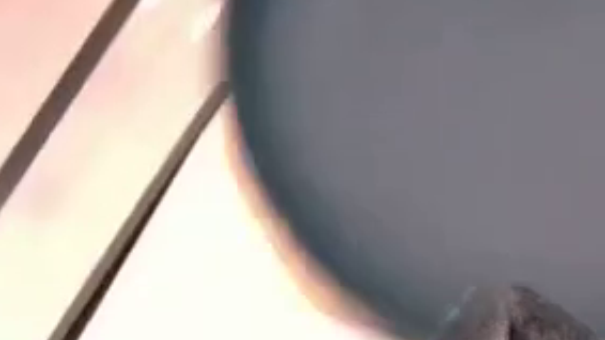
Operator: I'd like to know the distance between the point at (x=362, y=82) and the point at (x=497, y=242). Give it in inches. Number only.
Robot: 2.6
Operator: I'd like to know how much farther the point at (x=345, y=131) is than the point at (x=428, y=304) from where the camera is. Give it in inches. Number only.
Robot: 1.1
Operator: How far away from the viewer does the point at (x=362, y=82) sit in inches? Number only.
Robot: 8.5
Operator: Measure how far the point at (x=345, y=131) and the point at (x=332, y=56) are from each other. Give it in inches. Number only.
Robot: 1.0
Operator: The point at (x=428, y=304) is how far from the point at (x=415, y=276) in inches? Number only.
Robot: 0.4
